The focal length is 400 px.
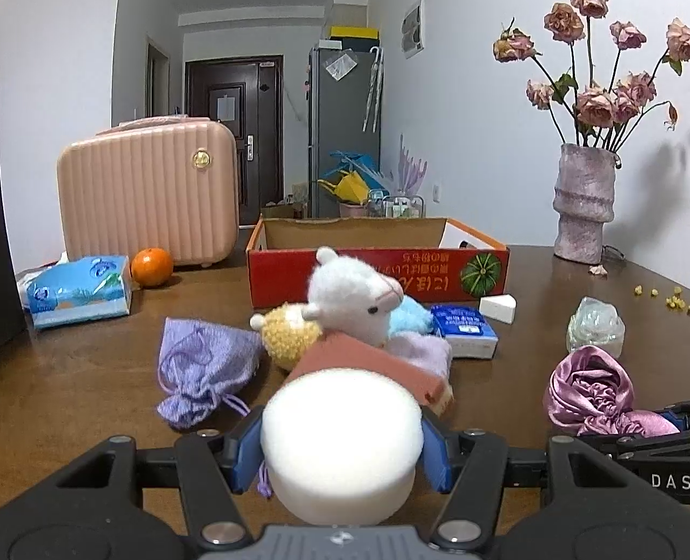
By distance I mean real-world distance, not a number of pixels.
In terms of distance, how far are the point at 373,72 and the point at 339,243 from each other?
274.6 cm

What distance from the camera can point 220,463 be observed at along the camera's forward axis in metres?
0.10

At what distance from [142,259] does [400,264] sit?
357 mm

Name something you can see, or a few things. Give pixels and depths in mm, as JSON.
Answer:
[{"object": "white sponge", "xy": [341, 436], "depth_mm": 118}]

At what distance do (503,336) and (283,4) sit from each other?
4.67m

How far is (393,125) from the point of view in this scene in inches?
108.07

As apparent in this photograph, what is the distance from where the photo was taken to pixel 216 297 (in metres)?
0.50

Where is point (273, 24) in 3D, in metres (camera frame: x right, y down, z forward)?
(-0.826, -3.045, 4.046)

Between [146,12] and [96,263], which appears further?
[146,12]

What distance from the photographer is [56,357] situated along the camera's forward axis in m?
0.34

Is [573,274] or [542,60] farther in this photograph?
[542,60]

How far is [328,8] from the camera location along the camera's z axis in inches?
138.42

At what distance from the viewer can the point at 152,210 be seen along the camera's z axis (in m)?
0.57

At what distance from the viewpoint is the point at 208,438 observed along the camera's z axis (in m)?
0.10

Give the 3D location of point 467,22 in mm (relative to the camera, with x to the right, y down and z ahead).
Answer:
(545, -1177, 1504)

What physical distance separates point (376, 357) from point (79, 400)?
252 mm

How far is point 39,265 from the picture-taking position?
2426mm

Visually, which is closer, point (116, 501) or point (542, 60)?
point (116, 501)
